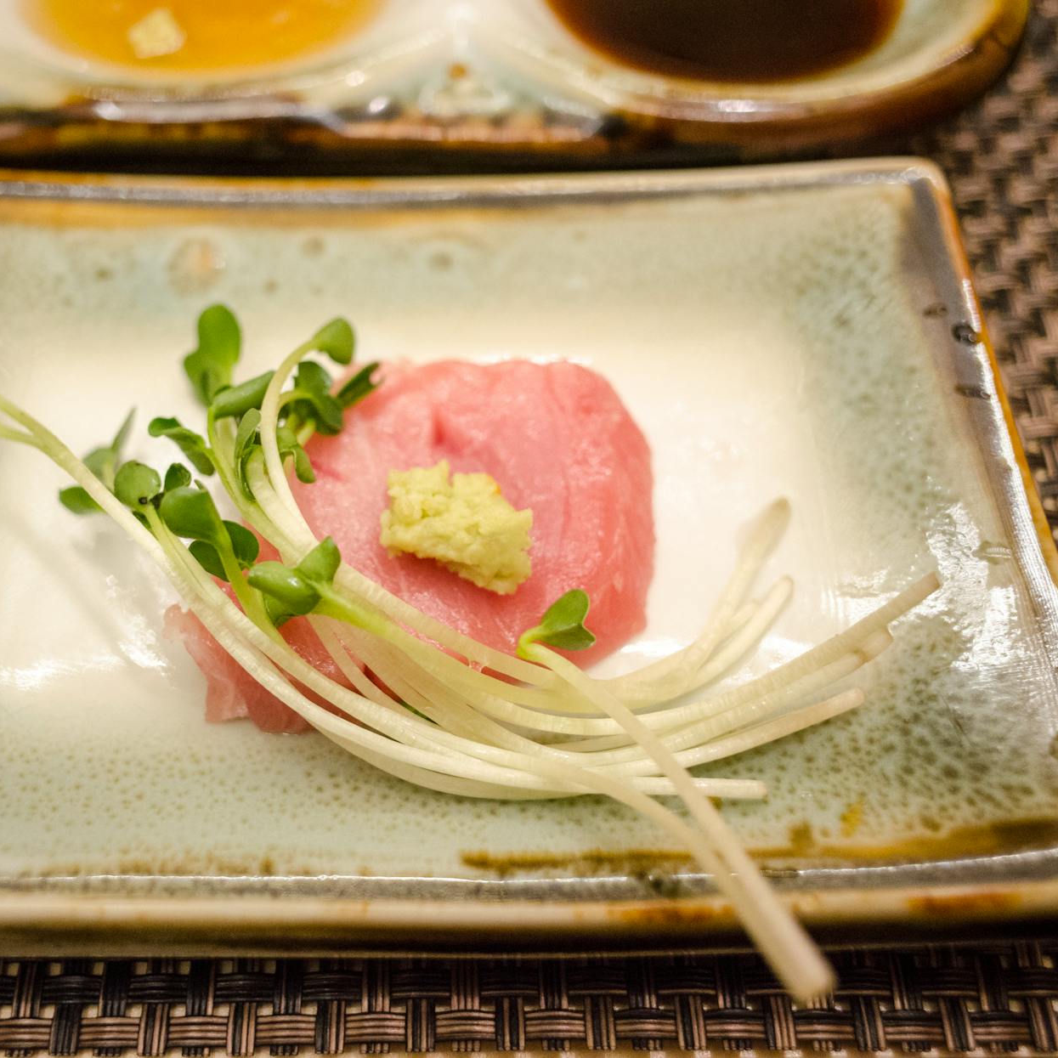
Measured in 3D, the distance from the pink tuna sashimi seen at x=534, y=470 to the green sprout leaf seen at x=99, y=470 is 4.8 centimeters.
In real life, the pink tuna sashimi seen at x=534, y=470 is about 5.5 centimeters long.
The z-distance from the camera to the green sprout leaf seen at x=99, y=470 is 13.7 centimeters.
